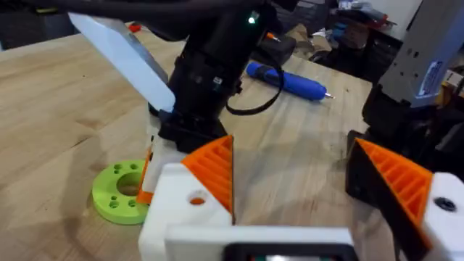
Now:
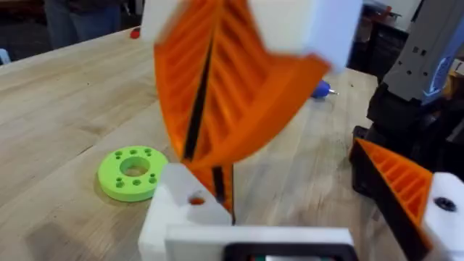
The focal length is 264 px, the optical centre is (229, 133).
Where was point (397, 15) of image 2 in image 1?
[393, 24]
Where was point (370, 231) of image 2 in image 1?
[362, 235]
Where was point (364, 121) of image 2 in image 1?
[358, 126]
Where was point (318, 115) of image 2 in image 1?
[314, 118]
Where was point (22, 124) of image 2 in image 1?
[15, 114]
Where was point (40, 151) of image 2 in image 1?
[33, 142]
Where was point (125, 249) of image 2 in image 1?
[117, 245]
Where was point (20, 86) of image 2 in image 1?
[13, 75]
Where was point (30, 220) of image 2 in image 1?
[19, 212]
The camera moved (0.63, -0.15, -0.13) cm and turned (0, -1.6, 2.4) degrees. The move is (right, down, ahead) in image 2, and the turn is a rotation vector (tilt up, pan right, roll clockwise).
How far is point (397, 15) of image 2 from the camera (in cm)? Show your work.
Same point in image 1: (393, 24)
Lens distortion: small
With the camera's turn undone = (393, 24) rotated by (0, 1.6, -2.4) degrees = (399, 15)
Parallax in x = 399 − 397 = 2 px, too small to triangulate
Depth ≈ 183.9 cm
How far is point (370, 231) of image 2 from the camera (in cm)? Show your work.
Same point in image 1: (362, 235)
Lens distortion: small
With the camera's turn undone = (362, 235) rotated by (0, 1.6, -2.4) degrees = (376, 231)
Parallax in x = 376 − 370 = 6 px, too small to triangulate
Depth ≈ 36.0 cm
